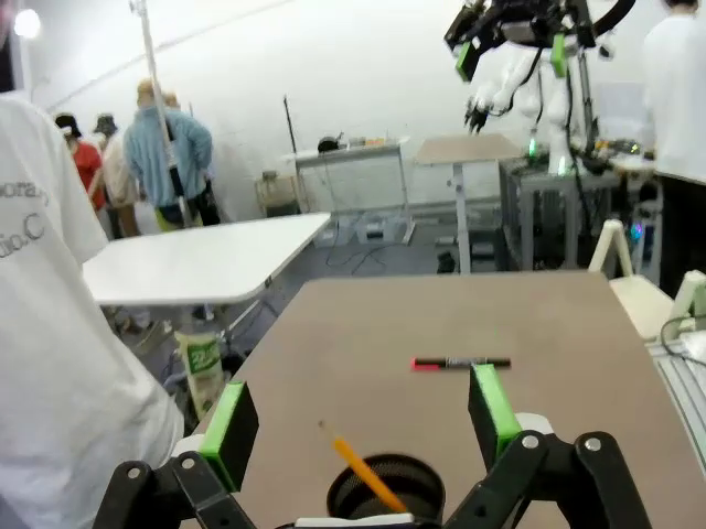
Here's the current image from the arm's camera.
Estimate the camera's range to the cup located at (421, 485). I need it in meters.
Answer:
0.28 metres.
Estimate the camera's range to the surface at (357, 354). I need it in meters.
Answer:
0.58 metres.
Estimate the camera's range to the surface at (492, 186). I need it in meters.
Answer:
3.87 metres.
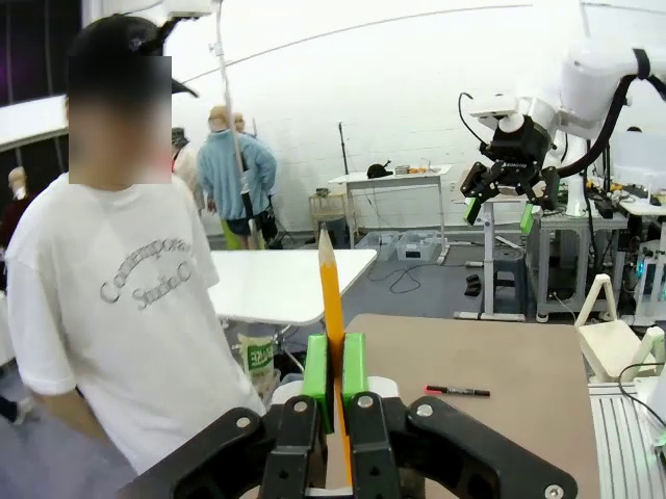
Estimate the camera's range to the yellow pencil located at (330, 286). I need it in meters.
Answer:
0.14 metres.
Estimate the camera's range to the surface at (607, 132). I need it in meters.
Answer:
0.44 metres.
Estimate the camera's range to the surface at (254, 168). I need it in meters.
Answer:
2.59 metres.
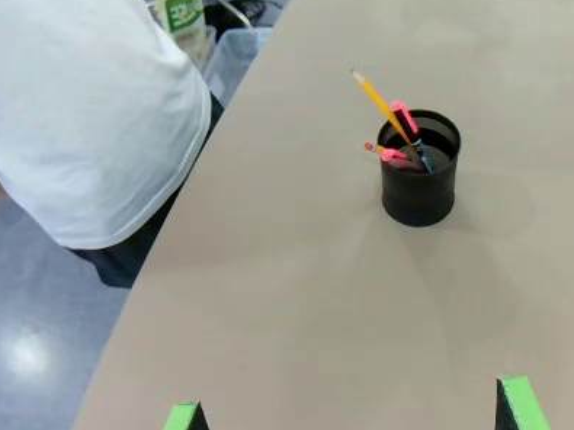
Estimate the camera's range to the surface at (393, 231). I need it in meters.
Answer:
0.57 metres.
Estimate the camera's range to the surface at (371, 317). I need it in meters.
Answer:
0.52 metres.
Estimate the camera's range to the surface at (512, 132). I need it in meters.
Answer:
0.60 metres.
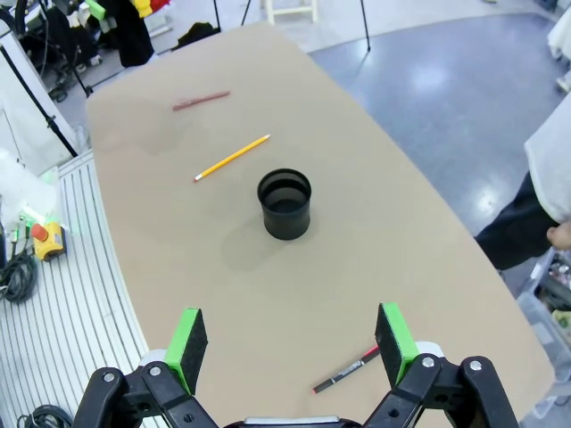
Estimate the camera's range to the black marker located at (347, 369). I need it in meters.
Answer:
0.45 metres.
Estimate the camera's range to the surface at (514, 282). I need it in meters.
Answer:
1.39 metres.
Estimate the camera's range to the surface at (480, 267). I need it in meters.
Answer:
0.52 metres.
